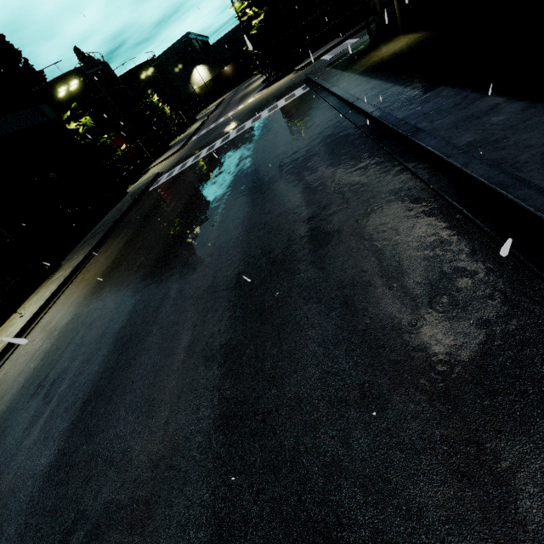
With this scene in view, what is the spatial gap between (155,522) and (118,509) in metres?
0.74

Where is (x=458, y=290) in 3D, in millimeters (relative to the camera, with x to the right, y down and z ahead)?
(2291, 224, 3340)

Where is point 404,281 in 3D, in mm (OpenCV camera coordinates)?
(1856, 137, 3820)

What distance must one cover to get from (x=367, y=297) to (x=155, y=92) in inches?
2443

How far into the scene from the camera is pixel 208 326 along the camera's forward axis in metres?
5.36

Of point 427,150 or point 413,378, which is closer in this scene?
point 413,378

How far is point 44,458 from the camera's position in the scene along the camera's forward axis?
5062mm

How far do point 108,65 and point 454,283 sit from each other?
161 feet

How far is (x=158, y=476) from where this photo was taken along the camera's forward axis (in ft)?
11.9

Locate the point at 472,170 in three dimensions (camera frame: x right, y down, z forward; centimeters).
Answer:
(314, -160, 427)

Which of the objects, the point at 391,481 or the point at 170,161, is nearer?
the point at 391,481

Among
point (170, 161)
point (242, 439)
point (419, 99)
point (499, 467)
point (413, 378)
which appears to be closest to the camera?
point (499, 467)

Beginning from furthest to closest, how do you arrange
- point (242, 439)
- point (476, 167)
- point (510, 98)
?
point (510, 98), point (476, 167), point (242, 439)

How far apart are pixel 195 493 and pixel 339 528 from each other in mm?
1749

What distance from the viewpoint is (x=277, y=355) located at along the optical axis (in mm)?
4023

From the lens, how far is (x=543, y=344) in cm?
256

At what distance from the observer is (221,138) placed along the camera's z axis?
73.0ft

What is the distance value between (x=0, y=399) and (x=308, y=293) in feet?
32.3

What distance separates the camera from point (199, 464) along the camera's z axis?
3.45 m

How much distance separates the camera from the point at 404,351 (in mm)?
3154

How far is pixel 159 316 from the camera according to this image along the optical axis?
665cm

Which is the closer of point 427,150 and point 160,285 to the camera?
point 427,150

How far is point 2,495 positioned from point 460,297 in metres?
8.22
